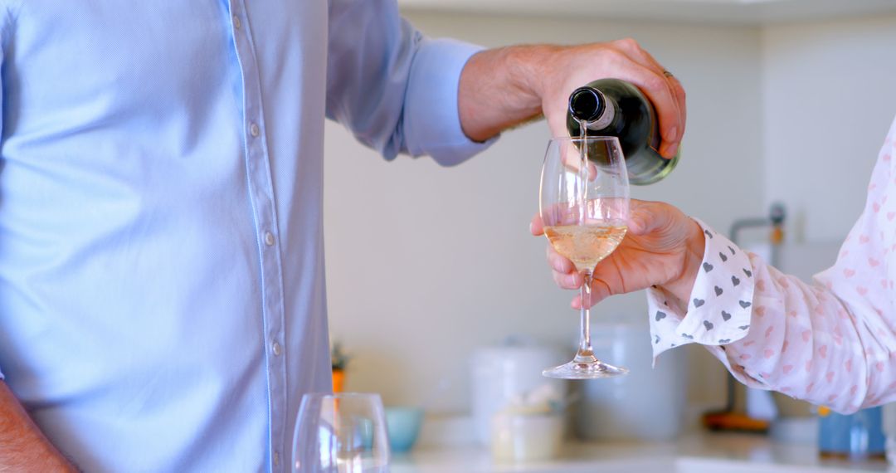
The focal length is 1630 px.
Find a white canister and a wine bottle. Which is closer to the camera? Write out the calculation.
White canister: pixel (633, 391), depth ~ 268.4 cm
Wine bottle: pixel (622, 124), depth ~ 141.5 cm
Depths: 141.5 < 268.4
Answer: wine bottle
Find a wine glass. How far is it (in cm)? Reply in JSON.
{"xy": [584, 224], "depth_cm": 132.3}
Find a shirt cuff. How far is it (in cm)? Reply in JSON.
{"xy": [706, 301], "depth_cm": 138.5}
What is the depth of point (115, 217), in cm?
133.0
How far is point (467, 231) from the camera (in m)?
2.756
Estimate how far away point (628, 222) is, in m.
1.312
